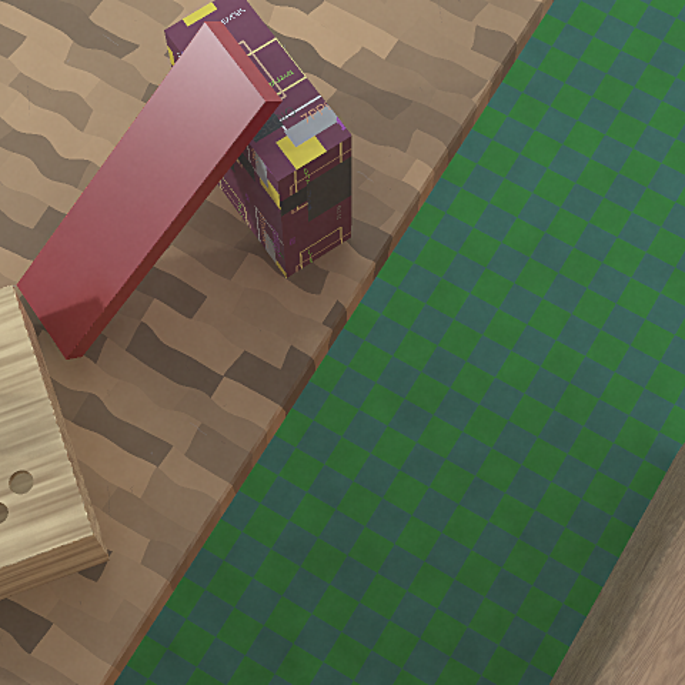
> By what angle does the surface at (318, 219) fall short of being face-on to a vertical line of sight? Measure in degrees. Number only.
90
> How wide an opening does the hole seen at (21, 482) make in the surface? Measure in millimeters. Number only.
15
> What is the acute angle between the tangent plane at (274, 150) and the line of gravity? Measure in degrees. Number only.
90
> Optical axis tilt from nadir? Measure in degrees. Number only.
21
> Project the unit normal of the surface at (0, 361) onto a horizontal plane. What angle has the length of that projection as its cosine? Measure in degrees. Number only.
90
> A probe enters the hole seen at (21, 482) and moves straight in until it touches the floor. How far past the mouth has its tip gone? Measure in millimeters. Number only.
7
